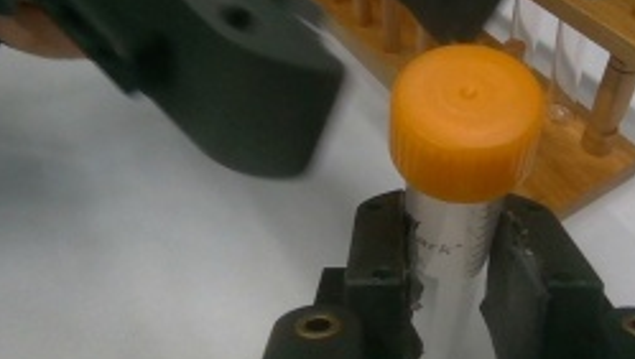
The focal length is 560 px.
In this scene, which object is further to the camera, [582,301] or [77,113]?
[77,113]

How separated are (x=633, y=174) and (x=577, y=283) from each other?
21.9cm

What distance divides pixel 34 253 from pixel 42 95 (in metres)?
0.11

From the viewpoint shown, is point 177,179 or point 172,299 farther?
point 177,179

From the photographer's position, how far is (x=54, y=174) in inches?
11.67

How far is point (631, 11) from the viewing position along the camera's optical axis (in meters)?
0.20

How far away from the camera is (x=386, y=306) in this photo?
0.243 ft

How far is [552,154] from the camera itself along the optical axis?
0.25 metres

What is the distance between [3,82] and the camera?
351mm

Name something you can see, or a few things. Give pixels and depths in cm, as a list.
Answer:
- orange cap (467, 123): 6.3 cm

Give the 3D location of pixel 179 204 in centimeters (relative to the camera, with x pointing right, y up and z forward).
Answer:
(-6.4, -1.3, 27.5)

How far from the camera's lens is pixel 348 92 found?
1.040ft

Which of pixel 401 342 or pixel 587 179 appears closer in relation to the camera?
pixel 401 342

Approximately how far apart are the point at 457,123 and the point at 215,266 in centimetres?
20.0

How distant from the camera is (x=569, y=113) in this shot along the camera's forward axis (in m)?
0.27

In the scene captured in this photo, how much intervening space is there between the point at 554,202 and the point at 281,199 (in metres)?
0.13

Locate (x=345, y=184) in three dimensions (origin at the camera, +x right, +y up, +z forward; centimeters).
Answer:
(1.5, -0.3, 27.3)

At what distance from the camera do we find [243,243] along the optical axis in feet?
0.84
